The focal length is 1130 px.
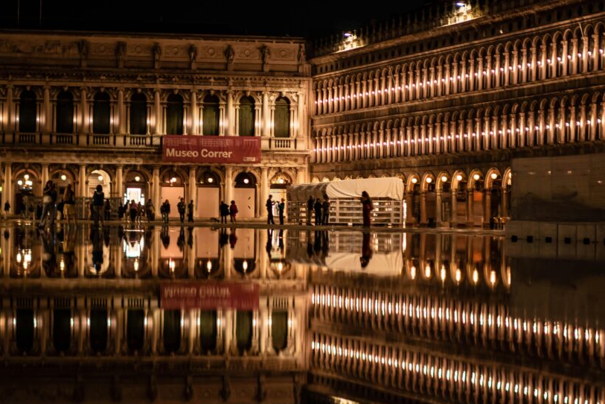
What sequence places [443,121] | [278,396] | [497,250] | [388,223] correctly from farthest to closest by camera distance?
1. [443,121]
2. [388,223]
3. [497,250]
4. [278,396]

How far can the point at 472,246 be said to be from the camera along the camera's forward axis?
32.2 meters

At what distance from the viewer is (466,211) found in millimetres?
71203

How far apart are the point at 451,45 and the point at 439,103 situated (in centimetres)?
395

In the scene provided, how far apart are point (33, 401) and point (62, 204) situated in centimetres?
4808

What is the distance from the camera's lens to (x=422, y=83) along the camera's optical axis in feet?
254

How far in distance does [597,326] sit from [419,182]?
2626 inches

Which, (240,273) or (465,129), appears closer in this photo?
(240,273)

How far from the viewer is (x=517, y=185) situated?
3413cm

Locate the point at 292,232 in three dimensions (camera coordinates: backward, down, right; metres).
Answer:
(-48.59, 1.29, -0.41)

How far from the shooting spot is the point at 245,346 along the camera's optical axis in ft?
28.6

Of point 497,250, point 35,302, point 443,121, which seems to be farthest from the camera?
point 443,121

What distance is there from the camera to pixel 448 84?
74.7 meters

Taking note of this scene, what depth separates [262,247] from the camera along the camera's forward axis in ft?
95.4

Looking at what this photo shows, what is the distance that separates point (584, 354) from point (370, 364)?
1697 millimetres

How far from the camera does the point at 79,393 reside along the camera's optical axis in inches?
250

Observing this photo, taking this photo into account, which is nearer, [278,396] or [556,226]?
[278,396]

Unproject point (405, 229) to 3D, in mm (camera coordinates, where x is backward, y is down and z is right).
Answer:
(-53334, 1318, 4851)

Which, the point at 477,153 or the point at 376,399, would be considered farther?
the point at 477,153

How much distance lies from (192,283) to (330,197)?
1918 inches

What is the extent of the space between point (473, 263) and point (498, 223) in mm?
47570

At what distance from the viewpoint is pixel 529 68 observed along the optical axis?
221 ft

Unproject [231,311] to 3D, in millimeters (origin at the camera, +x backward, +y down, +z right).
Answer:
(-11255, 1090, -702)
